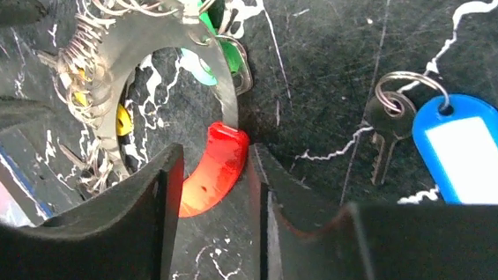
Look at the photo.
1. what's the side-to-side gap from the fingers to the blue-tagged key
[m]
That's 0.071 meters right.
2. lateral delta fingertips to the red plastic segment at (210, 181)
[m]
Looks like 0.002 meters left.
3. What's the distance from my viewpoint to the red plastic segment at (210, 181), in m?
Depth: 0.165 meters.
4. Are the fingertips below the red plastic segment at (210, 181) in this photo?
No.
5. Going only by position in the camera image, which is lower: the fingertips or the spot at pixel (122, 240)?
The spot at pixel (122, 240) is lower in the camera image.
